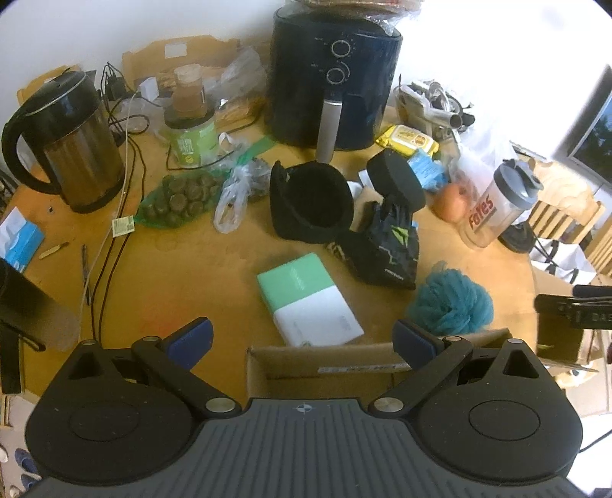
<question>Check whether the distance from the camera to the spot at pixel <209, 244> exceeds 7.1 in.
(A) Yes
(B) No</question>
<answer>A</answer>
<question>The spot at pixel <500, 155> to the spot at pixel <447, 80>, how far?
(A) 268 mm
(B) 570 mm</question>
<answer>A</answer>
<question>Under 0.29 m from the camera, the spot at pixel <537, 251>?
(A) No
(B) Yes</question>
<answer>A</answer>
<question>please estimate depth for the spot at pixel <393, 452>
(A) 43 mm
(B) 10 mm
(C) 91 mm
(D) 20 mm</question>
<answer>A</answer>
